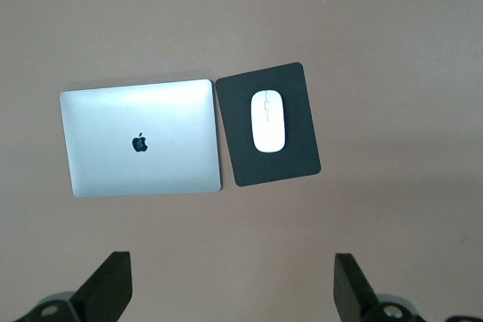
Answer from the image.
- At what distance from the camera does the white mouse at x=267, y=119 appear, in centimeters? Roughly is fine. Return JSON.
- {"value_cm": 62}
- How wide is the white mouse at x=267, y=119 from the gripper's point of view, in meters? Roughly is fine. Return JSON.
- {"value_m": 0.06}
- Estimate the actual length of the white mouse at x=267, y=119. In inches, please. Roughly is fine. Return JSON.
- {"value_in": 4}
